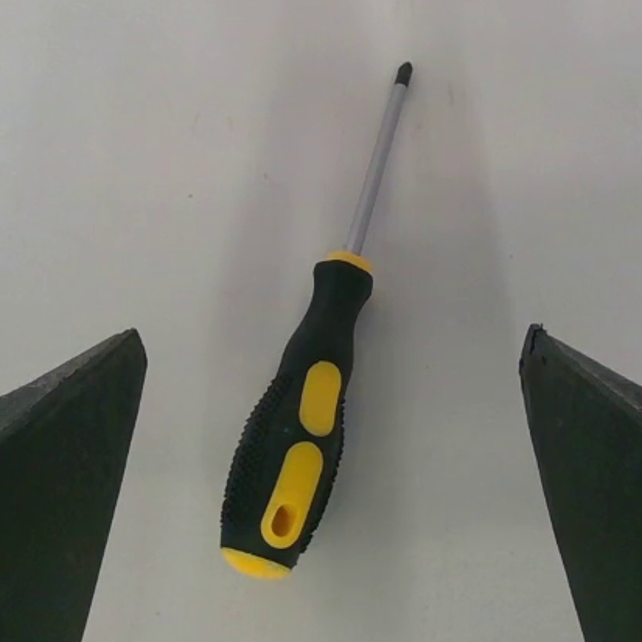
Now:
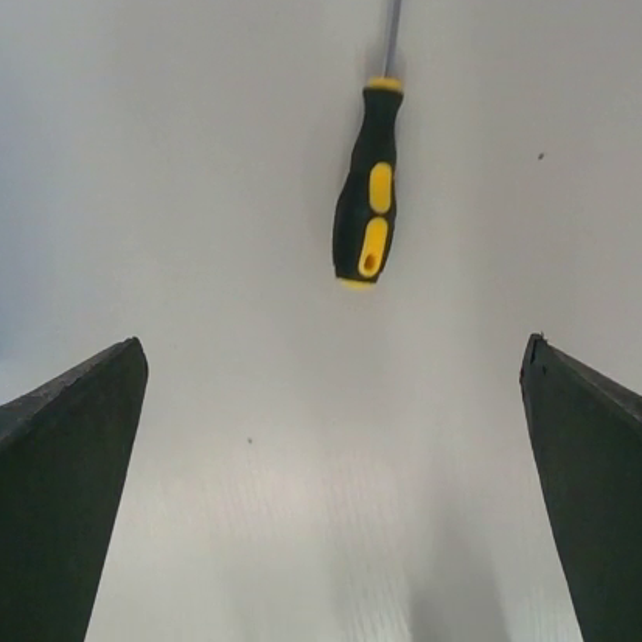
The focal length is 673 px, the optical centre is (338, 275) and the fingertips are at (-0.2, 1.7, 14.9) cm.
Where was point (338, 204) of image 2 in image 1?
[248, 420]
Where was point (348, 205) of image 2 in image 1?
[264, 418]
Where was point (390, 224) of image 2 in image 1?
[330, 460]
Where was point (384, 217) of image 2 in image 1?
[320, 445]
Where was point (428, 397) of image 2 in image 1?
out of view
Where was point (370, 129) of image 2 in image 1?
[318, 314]
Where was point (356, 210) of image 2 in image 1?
[275, 426]
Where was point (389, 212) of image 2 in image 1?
[330, 438]
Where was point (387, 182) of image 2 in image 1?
[333, 392]
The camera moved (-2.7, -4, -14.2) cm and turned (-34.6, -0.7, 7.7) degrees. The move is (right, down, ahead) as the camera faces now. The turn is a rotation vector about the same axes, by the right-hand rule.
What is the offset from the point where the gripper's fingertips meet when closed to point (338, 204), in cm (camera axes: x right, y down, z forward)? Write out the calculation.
In image 1: (248, 420)
Lens distortion: small
Without the rotation = (248, 420) rotated by (34.6, 0.7, -7.7) degrees = (244, 10)
Parallax in y = 10 - 204 = -194 px
Pixels from centre = 10 - 275 = -265 px
Depth = (focal length * move down - pixels from centre * move ahead) / parallax = (673 * (-4) - (-265) * (-14.2)) / (-194) = (-2692 - 3763) / (-194) = -6455 / (-194) = 33.3 cm
Right of the camera = (x - centre x) * depth / focal length = (338 - 338) * 33.3 / 673 = 0.0 cm
Down from the camera = (y - centre y) * depth / focal length = (204 - 275) * 33.3 / 673 = -3.5 cm
From the fingertips = (right, down, depth) - fingertips = (0.0, -3.5, 33.3) - (-0.2, 1.7, 14.9) = (0.2, -5.2, 18.4) cm
Between the fingers? no
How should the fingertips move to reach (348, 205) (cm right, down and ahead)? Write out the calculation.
In image 1: (264, 418)
Lens distortion: small
Without the rotation = (264, 418) rotated by (34.6, 0.7, -7.7) degrees = (260, 5)
Parallax in y = 5 - 205 = -200 px
Pixels from centre = 5 - 275 = -270 px
Depth = (focal length * move down - pixels from centre * move ahead) / parallax = (673 * (-4) - (-270) * (-14.2)) / (-200) = (-2692 - 3834) / (-200) = -6526 / (-200) = 32.6 cm
Right of the camera = (x - centre x) * depth / focal length = (348 - 338) * 32.6 / 673 = 0.5 cm
Down from the camera = (y - centre y) * depth / focal length = (205 - 275) * 32.6 / 673 = -3.4 cm
From the fingertips = (right, down, depth) - fingertips = (0.5, -3.4, 32.6) - (-0.2, 1.7, 14.9) = (0.7, -5.1, 17.7) cm
Between the fingers? no
